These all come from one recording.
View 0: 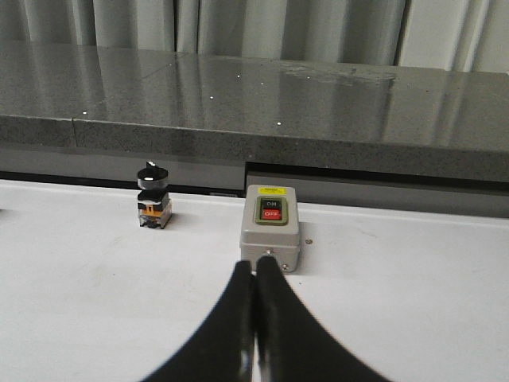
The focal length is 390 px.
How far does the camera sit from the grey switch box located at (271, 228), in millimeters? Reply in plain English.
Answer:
Somewhere near 382 mm.
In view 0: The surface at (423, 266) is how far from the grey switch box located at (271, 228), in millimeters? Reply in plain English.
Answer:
It's about 173 mm.
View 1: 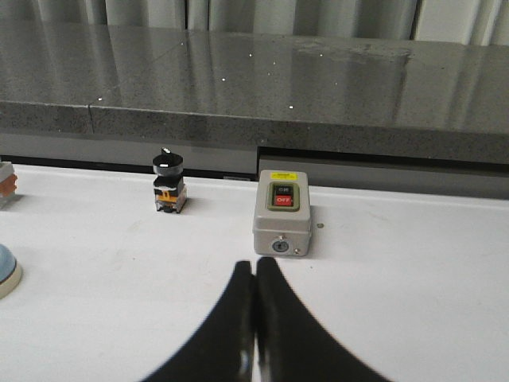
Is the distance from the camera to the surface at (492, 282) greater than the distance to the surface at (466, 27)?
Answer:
No.
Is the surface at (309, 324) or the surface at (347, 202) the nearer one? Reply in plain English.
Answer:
Closer: the surface at (309, 324)
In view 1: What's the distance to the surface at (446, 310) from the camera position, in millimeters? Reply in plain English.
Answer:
Around 354 mm.
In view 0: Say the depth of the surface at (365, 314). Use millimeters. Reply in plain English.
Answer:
The surface at (365, 314) sits about 352 mm away.
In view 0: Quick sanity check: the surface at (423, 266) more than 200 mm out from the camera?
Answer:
Yes.
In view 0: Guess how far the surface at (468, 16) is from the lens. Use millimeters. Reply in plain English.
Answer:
I'd say 950 mm.
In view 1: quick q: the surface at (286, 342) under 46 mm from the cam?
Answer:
No.
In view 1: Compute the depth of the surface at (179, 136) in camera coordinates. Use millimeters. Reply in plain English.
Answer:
The camera is 516 mm from the surface at (179, 136).
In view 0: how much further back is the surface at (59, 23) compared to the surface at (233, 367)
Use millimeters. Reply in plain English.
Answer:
It's 1035 mm deeper.
